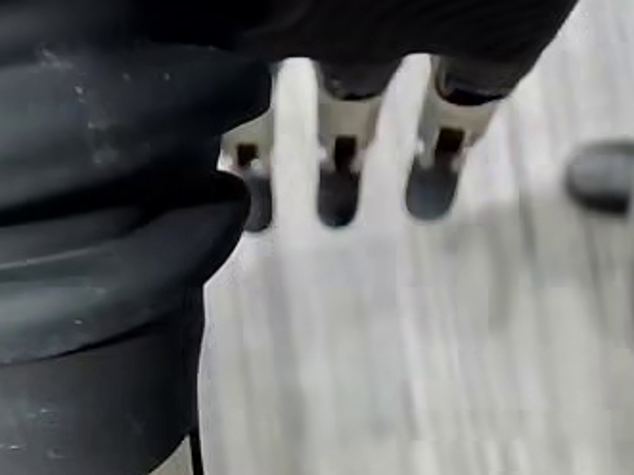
### How far into the scene is the spot at (464,14), counting from the camera, in millimeters? Roughly is fine.
approximately 86 mm

### From where this photo was taken, how far away is the spot at (351,278), in millimeters? Roughly is fine.
approximately 599 mm

### distance from the spot at (351,278) to the spot at (347,20), in millimeters? Roughly is fine.
approximately 522 mm

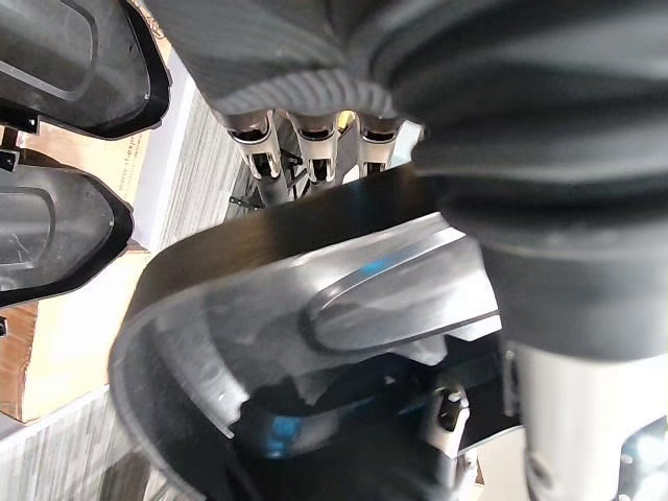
### How far into the scene is the spot at (507,256), counting from the camera, in millimeters? Roughly is fine.
approximately 58 mm

### From where this photo was taken, how far away is the spot at (169,91), in millimeters? Roughly is fine.
approximately 357 mm

### distance from the spot at (169,91) to the spot at (240,101), in millimeters? Roughly is fine.
approximately 353 mm

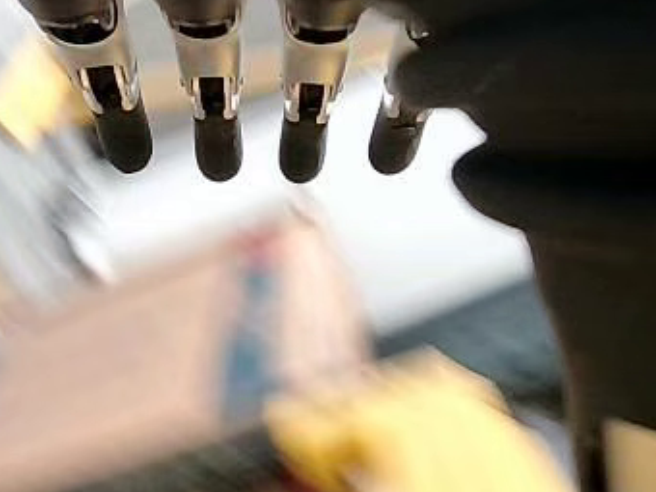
### How far into the scene is the spot at (639,292), counting from the camera, in millimeters? Roughly is fine.
approximately 56 mm

### From where this photo was taken, how far away is the spot at (215,155), in millimeters? Roughly is fine.
approximately 183 mm

### distance from the spot at (41,12) to the spot at (568,24), in millimeters? Roughly is fine.
approximately 85 mm

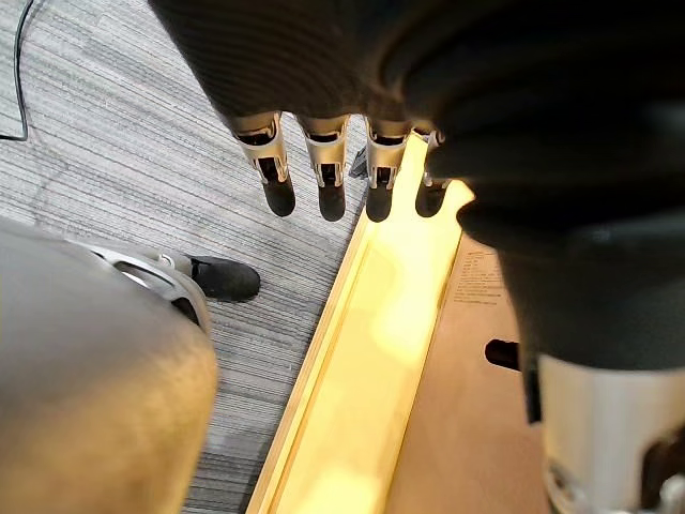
### How far into the scene is the spot at (24,87), counting from the camera, in millimeters? Roughly is fine.
approximately 459 mm

### From where this photo was taken, how far away is the spot at (391,97), in millimeters? Roughly is fine.
approximately 71 mm

### distance from the spot at (21,359) to the spot at (24,87), in millimeters? Roughly is fine.
approximately 608 mm

